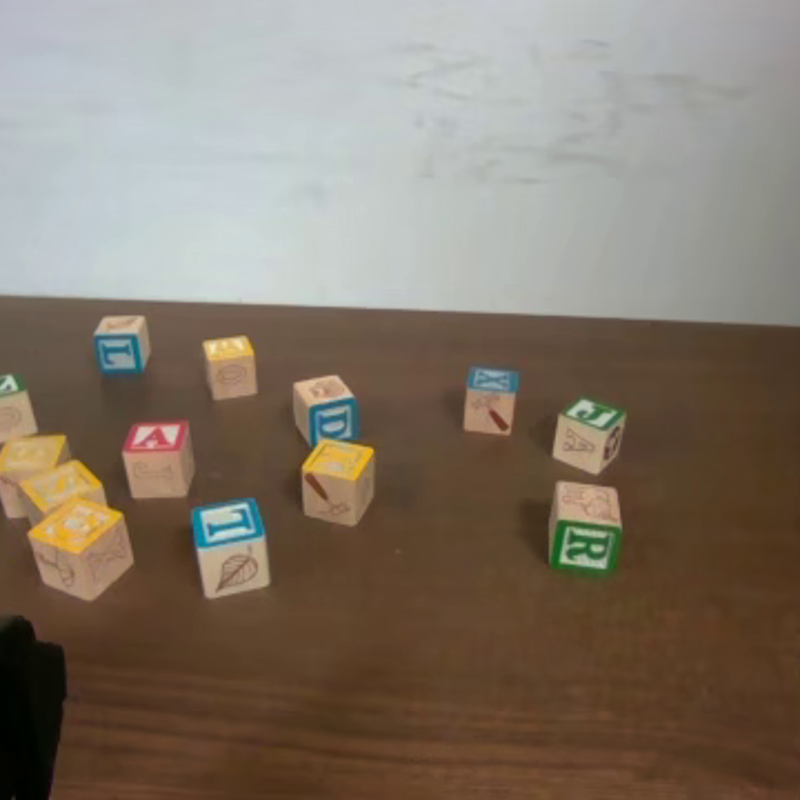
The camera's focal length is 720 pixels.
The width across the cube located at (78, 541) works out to 47 mm.
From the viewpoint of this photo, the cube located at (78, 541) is 318 mm away.
